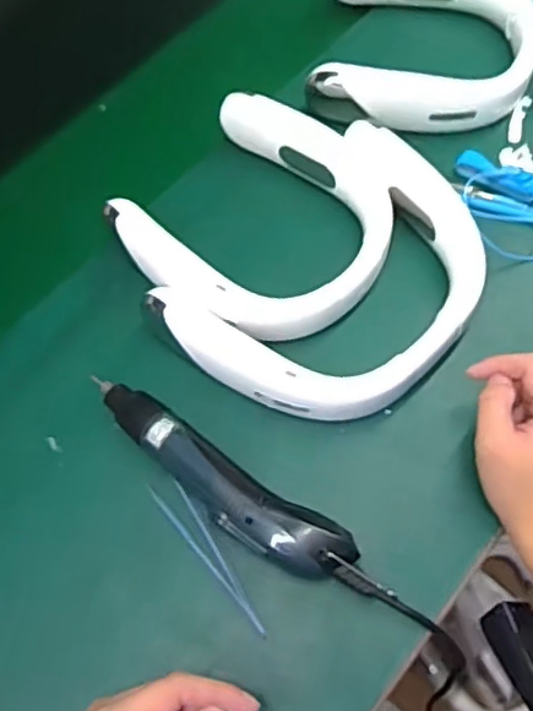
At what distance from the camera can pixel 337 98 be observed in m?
0.651

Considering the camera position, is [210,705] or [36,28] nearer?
[210,705]

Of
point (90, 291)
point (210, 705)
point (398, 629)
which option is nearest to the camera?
point (210, 705)

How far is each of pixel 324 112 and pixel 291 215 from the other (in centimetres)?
10.0

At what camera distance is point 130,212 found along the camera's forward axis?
0.574 m

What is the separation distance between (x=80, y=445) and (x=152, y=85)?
1.154ft

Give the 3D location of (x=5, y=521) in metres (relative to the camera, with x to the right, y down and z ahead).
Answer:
(-0.185, 0.118, 0.519)

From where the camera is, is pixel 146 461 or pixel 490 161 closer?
pixel 146 461

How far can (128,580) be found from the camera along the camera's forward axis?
49.1 centimetres

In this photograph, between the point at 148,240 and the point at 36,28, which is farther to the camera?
the point at 36,28

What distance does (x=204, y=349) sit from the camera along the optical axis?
52.4 cm

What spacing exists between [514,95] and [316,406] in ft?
1.199

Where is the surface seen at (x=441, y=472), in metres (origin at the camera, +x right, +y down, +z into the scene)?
(0.126, 0.084, 0.517)

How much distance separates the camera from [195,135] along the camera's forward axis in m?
0.647

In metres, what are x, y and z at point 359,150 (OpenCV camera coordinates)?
(0.078, -0.171, 0.604)

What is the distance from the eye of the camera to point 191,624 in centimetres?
47.4

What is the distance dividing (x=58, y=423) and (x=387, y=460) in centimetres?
25.0

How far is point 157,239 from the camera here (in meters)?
0.564

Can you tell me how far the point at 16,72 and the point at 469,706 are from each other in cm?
189.0

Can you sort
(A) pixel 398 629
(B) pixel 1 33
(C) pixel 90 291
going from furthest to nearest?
(B) pixel 1 33
(C) pixel 90 291
(A) pixel 398 629

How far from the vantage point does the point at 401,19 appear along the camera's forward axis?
75.4 centimetres

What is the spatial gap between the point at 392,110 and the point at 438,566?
0.392 metres

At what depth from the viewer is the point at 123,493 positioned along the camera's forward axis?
521 millimetres
